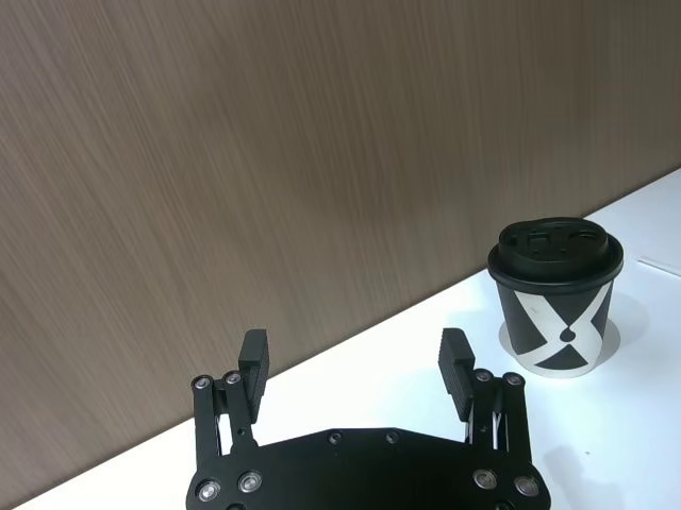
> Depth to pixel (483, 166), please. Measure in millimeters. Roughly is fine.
461 mm
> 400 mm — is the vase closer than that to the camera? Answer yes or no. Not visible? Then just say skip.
skip
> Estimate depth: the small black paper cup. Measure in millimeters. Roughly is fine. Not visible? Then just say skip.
281 mm
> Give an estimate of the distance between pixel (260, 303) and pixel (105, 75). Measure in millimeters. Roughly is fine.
220 mm
